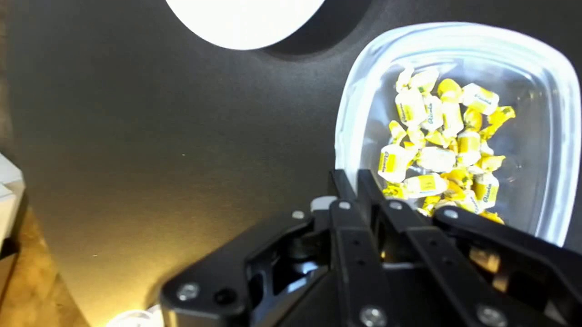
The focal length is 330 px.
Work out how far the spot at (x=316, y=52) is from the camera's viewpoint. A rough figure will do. Roughly 33 centimetres.
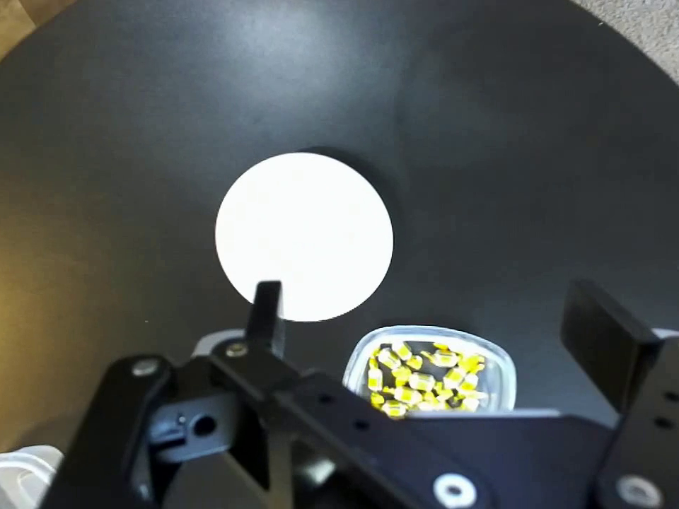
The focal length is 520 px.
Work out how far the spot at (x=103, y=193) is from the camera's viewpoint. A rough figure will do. Roughly 57 centimetres.
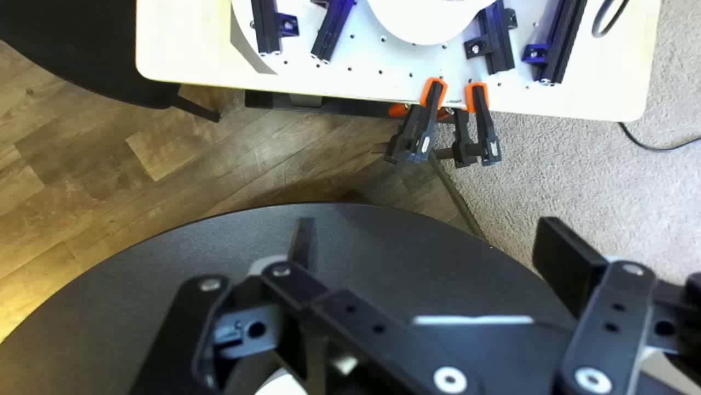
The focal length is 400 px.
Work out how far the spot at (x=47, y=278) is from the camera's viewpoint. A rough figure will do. Roughly 142 centimetres.
